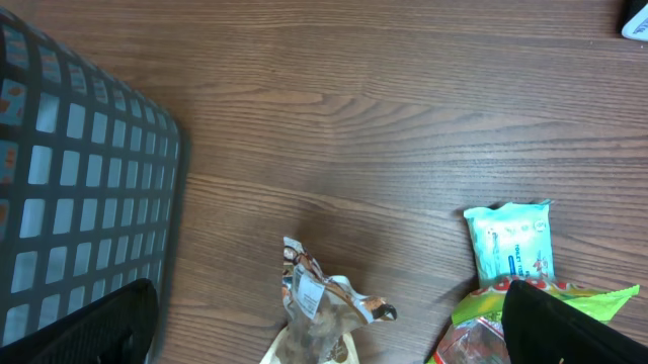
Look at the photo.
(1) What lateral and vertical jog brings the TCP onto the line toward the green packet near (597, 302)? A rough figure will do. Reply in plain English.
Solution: The end effector points straight at the green packet near (597, 302) after shifting 224 mm to the right and 134 mm down.
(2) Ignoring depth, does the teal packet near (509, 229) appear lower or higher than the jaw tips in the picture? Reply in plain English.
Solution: The teal packet near (509, 229) is higher in the picture.
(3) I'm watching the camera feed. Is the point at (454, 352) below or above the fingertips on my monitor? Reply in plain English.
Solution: The point at (454, 352) appears below the fingertips in the photo.
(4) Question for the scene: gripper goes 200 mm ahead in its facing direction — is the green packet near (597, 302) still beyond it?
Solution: no
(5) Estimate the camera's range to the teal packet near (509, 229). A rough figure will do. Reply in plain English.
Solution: The teal packet near (509, 229) sits 324 mm from the camera.
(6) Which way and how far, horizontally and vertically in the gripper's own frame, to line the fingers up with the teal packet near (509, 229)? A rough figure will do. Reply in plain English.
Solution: In the tool frame, pointing the fingers straight at the teal packet near (509, 229) calls for a shift of 183 mm to the right and 111 mm down.
